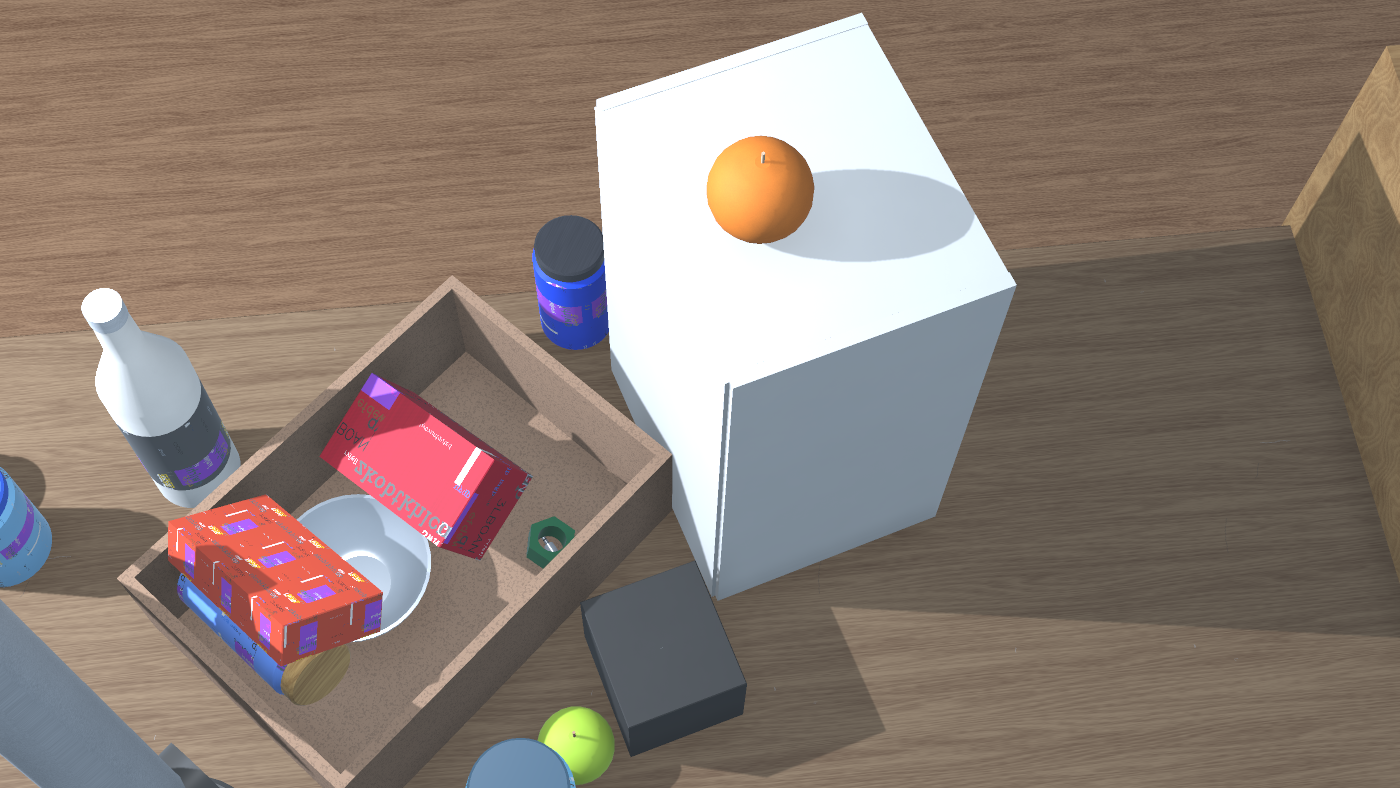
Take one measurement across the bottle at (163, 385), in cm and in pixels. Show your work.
Physical size ≈ 7.4 cm
Opposite edges: (113, 419), (192, 367)
Size in the image = √((192 - 113)² + (419 - 367)²) = 95 px
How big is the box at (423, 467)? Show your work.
Physical size ≈ 16.8 cm
Opposite edges: (346, 413), (503, 523)
Size in the image = √((503 - 346)² + (523 - 413)²) = 192 px
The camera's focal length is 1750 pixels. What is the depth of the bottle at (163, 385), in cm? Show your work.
Depth = focal length × physical size / size in the image = 1750 × 7.4 / 95 = 136.3 cm
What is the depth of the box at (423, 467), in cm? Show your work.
Depth = focal length × physical size / size in the image = 1750 × 16.8 / 192 = 153.1 cm
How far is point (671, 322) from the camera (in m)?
1.273
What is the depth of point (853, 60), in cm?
129.0
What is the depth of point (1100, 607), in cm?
153.9
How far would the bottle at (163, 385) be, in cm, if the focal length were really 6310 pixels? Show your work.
Depth = focal length × physical size / size in the image = 6310 × 7.4 / 95 = 491.5 cm
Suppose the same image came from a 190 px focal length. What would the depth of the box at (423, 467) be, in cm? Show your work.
Depth = focal length × physical size / size in the image = 190 × 16.8 / 192 = 16.6 cm
